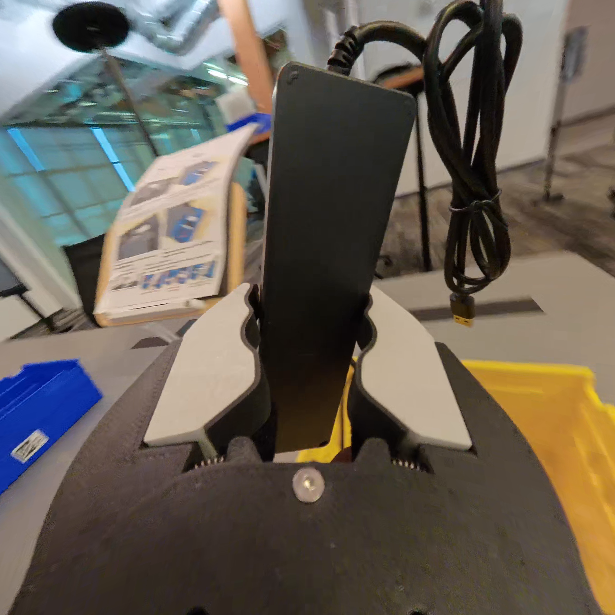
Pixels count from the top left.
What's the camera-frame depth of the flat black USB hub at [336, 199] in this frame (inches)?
3.5 inches
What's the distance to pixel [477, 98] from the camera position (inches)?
3.8 inches
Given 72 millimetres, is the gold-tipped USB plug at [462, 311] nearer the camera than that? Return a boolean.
false
